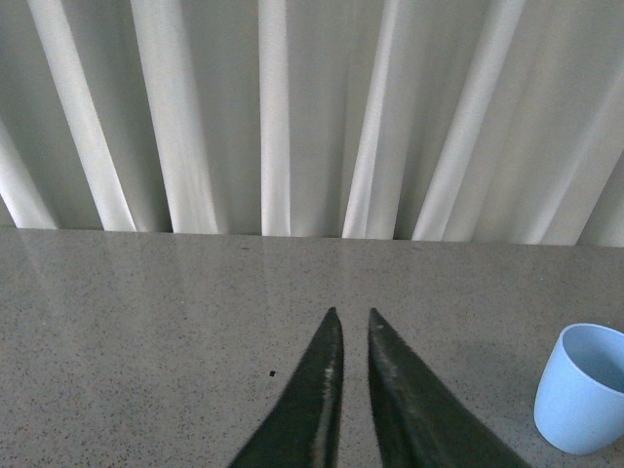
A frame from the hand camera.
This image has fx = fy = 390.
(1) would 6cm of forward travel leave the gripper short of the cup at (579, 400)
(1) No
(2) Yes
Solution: 2
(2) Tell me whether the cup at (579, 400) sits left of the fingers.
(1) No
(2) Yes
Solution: 1
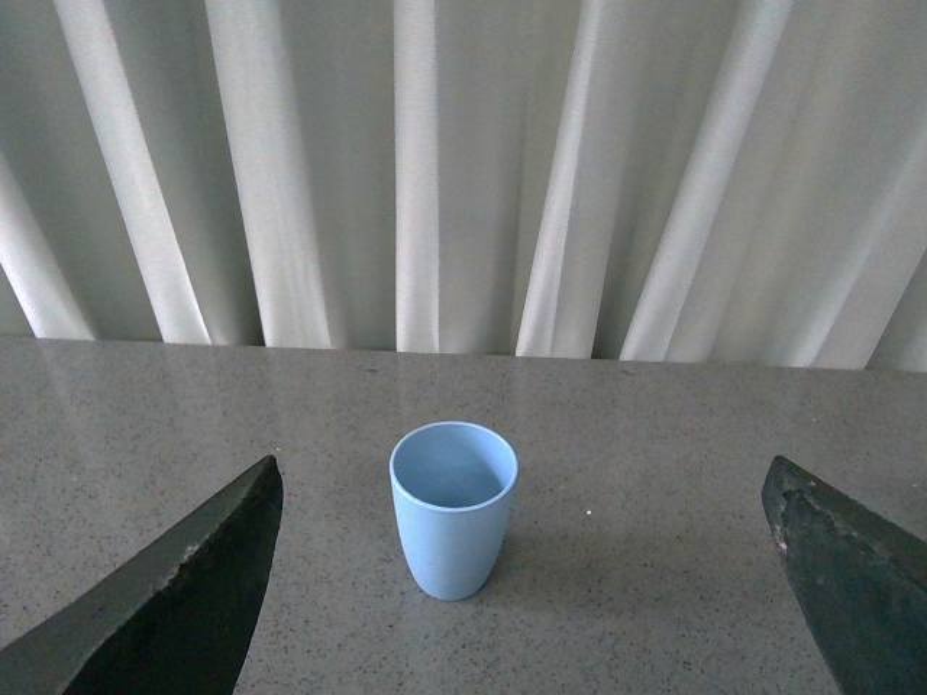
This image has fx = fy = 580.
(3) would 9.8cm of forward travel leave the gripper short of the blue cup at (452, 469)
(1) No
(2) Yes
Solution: 2
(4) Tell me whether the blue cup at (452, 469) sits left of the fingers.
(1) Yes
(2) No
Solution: 1
